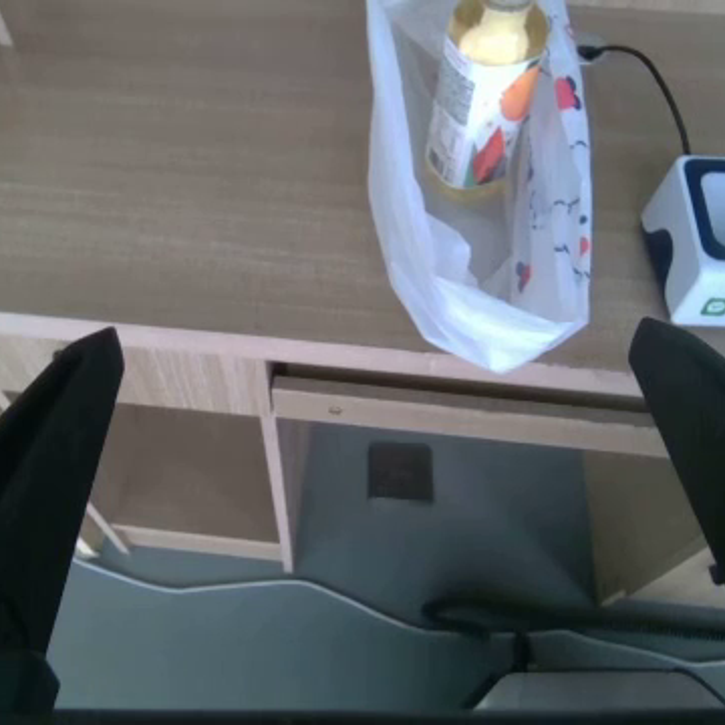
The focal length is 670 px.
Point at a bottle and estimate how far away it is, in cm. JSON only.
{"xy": [498, 29], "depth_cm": 43.4}
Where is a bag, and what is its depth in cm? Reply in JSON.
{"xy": [488, 260], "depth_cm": 50.5}
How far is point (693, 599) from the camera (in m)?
0.96
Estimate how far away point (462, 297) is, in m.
0.39
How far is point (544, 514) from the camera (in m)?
1.15
